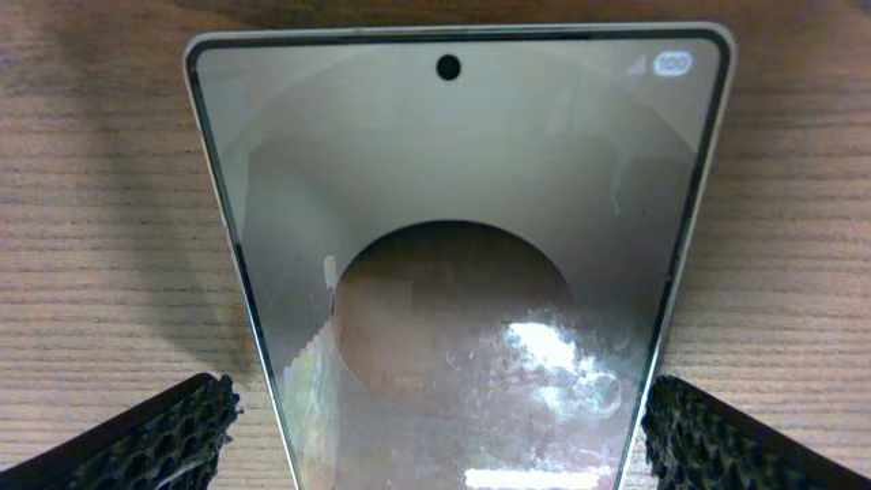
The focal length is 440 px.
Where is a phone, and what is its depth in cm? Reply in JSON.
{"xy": [457, 168], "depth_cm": 7.6}
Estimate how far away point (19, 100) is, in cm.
7.6
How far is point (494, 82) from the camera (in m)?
0.07
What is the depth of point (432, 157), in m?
0.07
